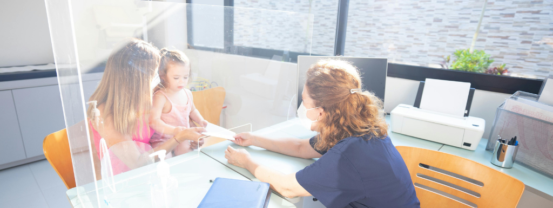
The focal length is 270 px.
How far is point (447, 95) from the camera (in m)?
1.640
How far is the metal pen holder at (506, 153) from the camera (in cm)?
125.1
